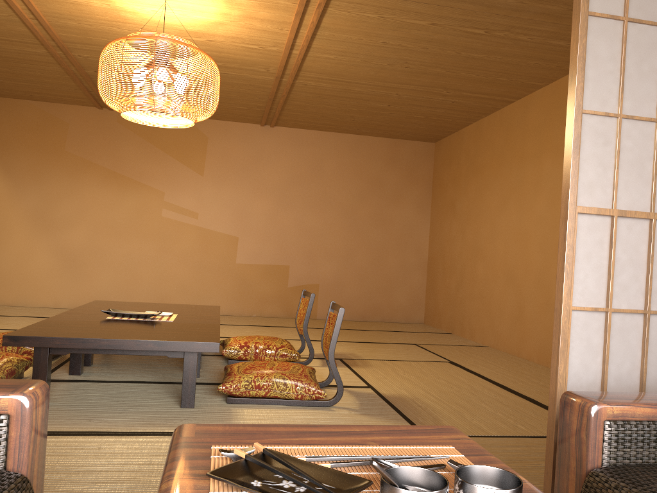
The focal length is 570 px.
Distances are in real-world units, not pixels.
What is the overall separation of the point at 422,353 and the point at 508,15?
2885 millimetres

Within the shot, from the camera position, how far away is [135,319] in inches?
139

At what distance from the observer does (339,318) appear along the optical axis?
3.10m

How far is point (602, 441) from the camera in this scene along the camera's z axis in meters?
1.24

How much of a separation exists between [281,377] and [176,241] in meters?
4.53

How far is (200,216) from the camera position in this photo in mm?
7276

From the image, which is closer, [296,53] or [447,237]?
[296,53]

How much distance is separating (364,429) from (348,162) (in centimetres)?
679

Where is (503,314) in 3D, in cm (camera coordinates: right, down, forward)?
(175, 56, 568)

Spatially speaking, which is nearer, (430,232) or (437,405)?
(437,405)

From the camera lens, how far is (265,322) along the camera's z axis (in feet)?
22.4

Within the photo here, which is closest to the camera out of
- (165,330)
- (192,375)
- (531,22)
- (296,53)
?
(192,375)

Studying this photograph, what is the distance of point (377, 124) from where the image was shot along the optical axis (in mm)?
6991

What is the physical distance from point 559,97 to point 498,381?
2.56 meters

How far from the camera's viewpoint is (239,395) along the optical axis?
303cm

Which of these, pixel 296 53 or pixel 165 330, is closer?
pixel 165 330

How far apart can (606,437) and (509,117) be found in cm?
508

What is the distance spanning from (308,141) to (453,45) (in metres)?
3.38

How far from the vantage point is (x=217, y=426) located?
0.99m

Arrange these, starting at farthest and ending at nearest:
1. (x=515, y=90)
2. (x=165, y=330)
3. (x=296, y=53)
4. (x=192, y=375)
1. (x=515, y=90)
2. (x=296, y=53)
3. (x=165, y=330)
4. (x=192, y=375)

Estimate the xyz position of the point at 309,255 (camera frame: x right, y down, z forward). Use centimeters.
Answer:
(-25, -3, 754)

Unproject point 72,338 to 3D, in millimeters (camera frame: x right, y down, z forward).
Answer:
(-1217, 383, 2700)

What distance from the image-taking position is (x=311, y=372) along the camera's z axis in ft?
11.0
